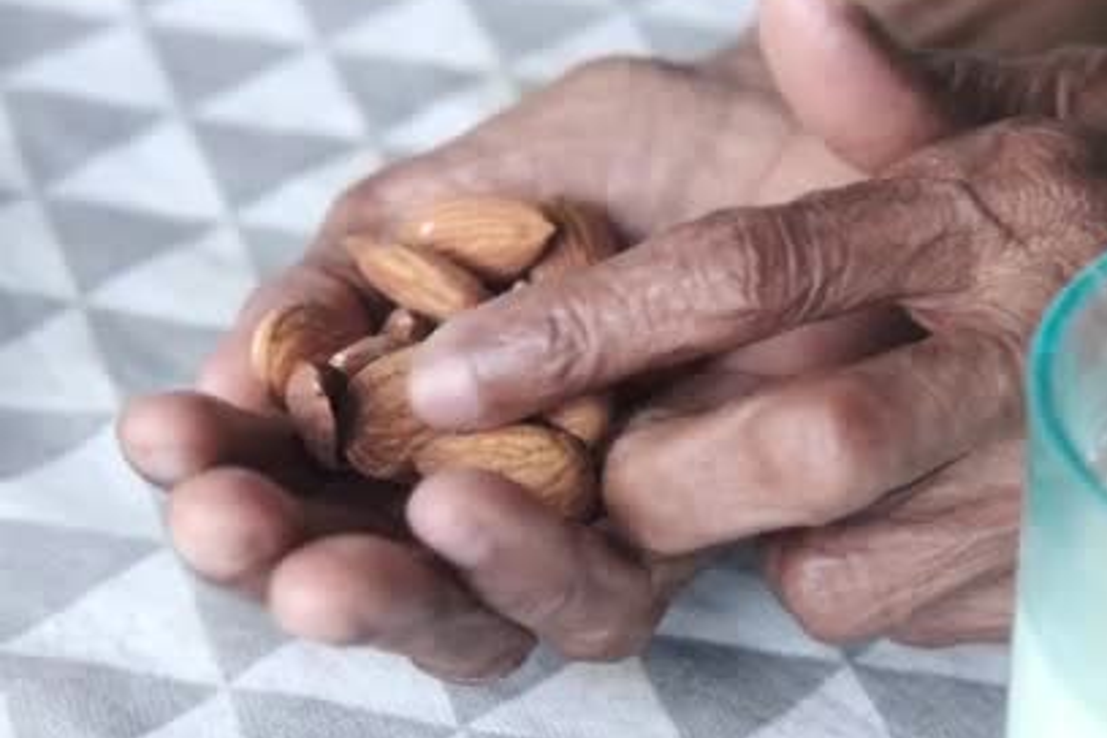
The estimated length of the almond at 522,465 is 2.3 cm.
